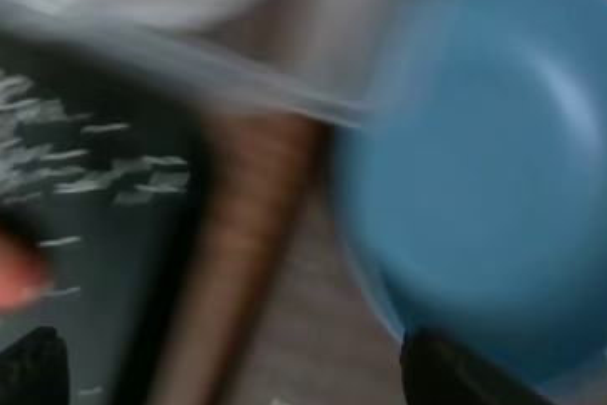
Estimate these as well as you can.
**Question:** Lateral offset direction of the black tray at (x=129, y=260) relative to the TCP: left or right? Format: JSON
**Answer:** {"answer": "left"}

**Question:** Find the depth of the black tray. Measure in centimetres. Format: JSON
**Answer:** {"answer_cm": 23.7}

